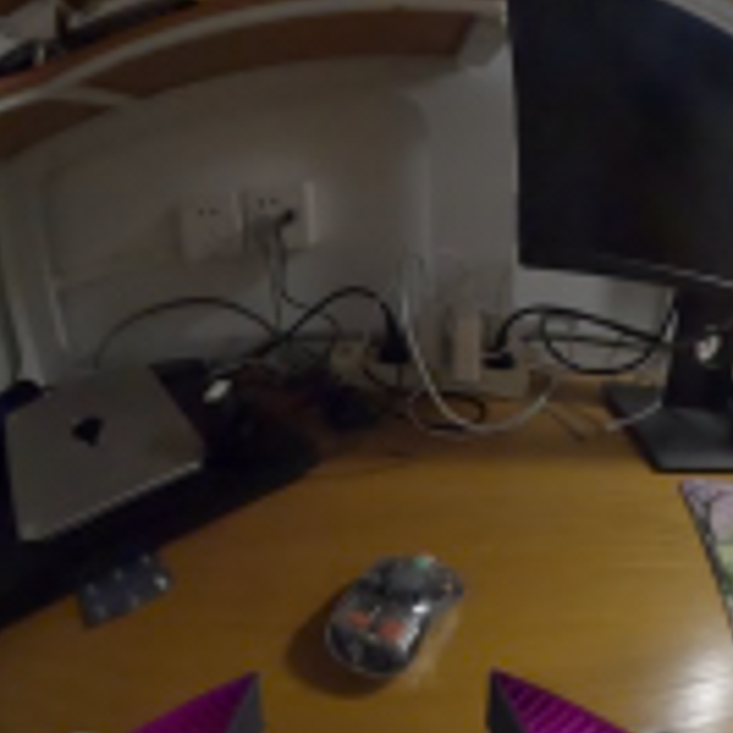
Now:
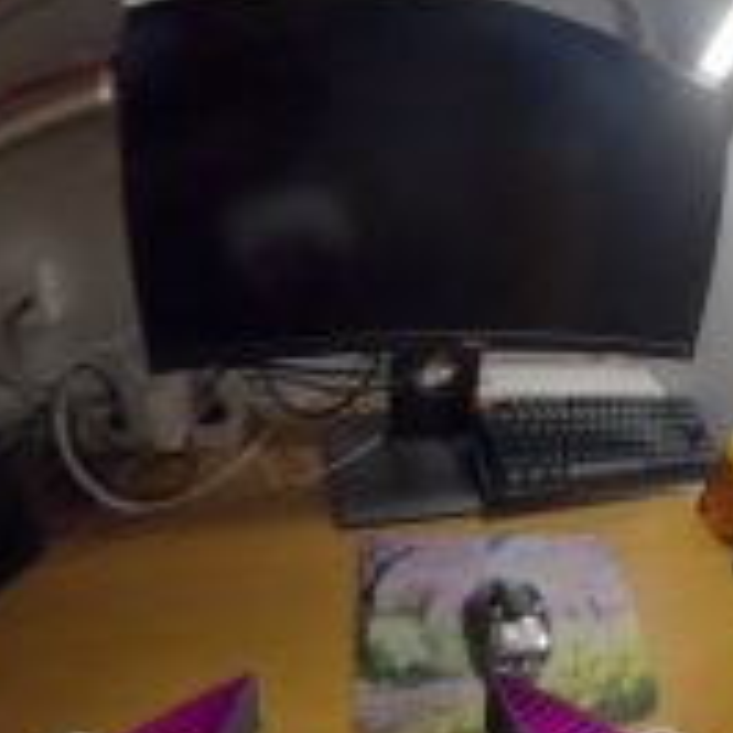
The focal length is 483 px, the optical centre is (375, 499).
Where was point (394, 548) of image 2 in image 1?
[709, 491]
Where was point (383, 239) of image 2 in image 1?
[720, 201]
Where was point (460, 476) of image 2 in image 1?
[732, 441]
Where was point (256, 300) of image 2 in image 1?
[633, 221]
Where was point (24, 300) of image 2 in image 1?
[286, 213]
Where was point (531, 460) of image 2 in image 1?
out of view
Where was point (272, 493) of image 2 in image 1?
[579, 437]
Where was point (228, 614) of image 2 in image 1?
[584, 535]
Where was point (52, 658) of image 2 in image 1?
[356, 577]
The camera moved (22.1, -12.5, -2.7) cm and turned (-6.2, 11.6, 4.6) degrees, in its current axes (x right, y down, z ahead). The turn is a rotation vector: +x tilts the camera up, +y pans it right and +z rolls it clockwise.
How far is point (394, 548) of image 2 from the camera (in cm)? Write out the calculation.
Match in image 1: (709, 491)
Lens distortion: too large to triangulate
Depth by eye ≈ 47.0 cm
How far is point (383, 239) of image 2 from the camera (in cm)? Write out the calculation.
Match in image 1: (720, 201)
Lens distortion: too large to triangulate
Depth by eye ≈ 32.5 cm
